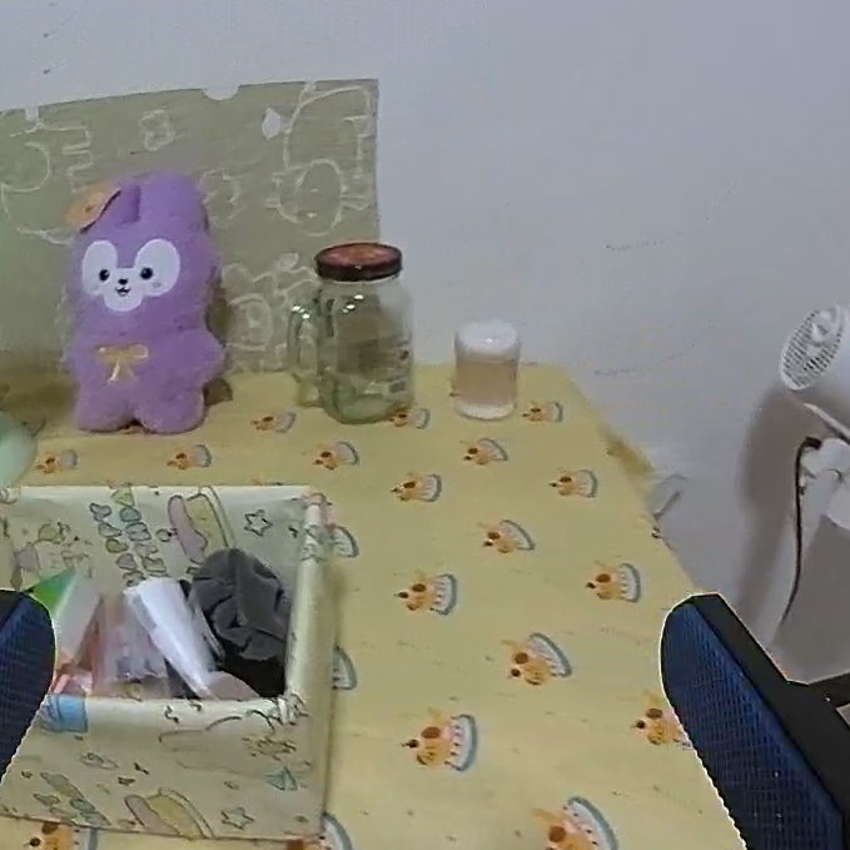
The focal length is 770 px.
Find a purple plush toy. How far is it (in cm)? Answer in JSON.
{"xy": [143, 354], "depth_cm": 62.7}
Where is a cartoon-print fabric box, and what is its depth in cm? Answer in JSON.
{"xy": [100, 761], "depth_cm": 27.2}
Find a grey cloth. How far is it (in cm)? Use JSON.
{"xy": [233, 586], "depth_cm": 35.6}
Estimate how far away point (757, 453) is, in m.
0.84
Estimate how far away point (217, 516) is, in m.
0.39
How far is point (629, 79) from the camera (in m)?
0.66
